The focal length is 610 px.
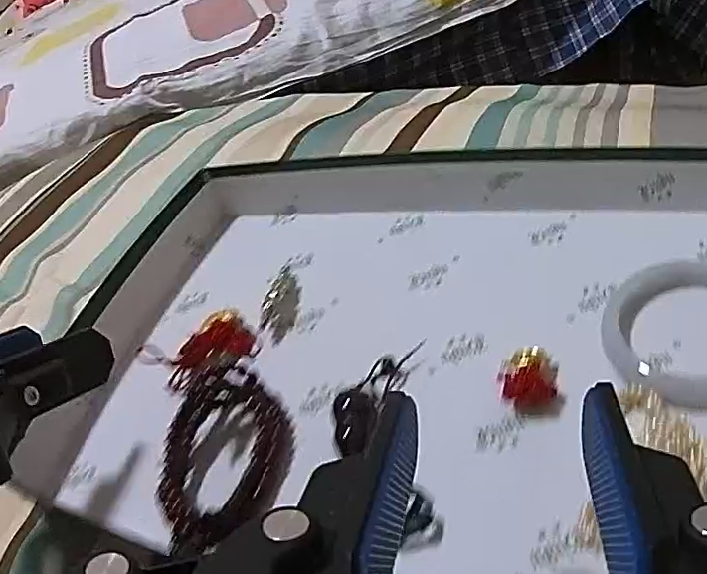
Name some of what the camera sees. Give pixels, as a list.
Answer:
- bangle (694,347)

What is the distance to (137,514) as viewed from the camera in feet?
0.736

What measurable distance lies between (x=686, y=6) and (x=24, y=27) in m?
1.755

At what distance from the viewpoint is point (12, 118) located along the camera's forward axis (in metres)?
0.644

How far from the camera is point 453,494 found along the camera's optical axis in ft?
0.634

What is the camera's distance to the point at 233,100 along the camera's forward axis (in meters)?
0.654

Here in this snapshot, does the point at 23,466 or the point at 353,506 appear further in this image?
the point at 23,466

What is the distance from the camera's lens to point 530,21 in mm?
731

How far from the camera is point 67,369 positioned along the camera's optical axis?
17.3 centimetres

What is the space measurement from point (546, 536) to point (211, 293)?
8.26 inches

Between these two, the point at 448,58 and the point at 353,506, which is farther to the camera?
the point at 448,58

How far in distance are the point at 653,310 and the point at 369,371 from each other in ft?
0.384

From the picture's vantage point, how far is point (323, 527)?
3.28 inches

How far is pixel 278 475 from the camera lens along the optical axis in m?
0.218

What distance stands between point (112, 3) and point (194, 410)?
3.301ft

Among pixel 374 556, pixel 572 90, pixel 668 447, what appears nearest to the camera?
pixel 374 556

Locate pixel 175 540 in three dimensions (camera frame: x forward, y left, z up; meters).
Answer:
(0.208, 0.071, -0.093)

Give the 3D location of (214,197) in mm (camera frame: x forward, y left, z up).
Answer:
(360, 85, 53)
